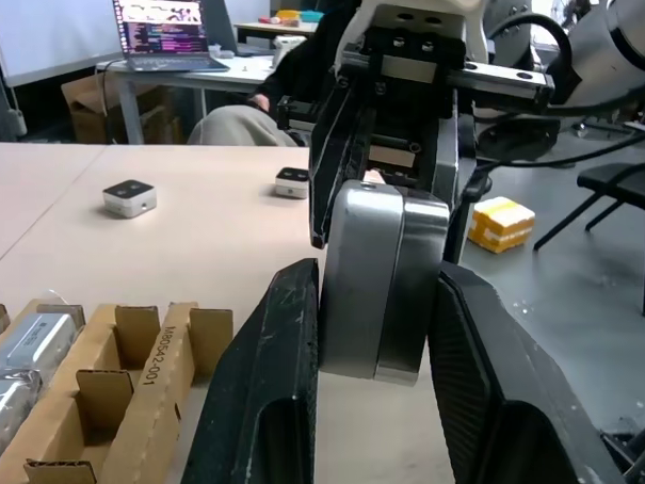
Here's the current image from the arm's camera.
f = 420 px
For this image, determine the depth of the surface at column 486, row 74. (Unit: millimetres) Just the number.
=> 149
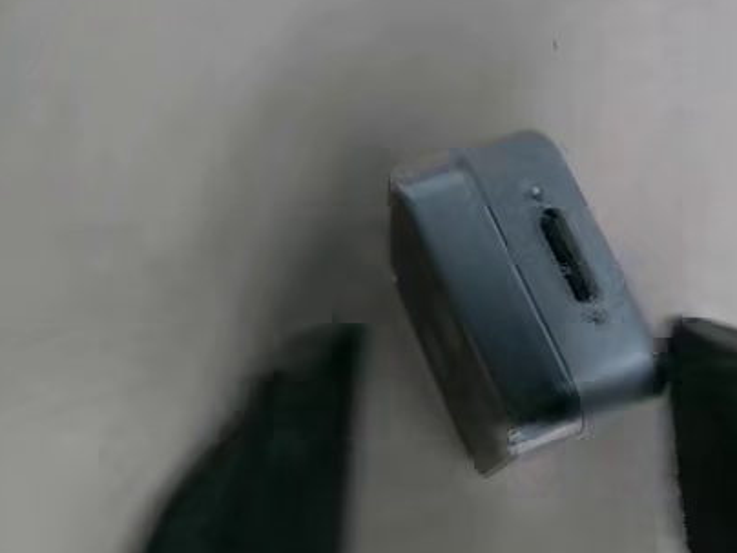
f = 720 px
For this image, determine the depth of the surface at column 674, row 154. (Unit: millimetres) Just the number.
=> 138
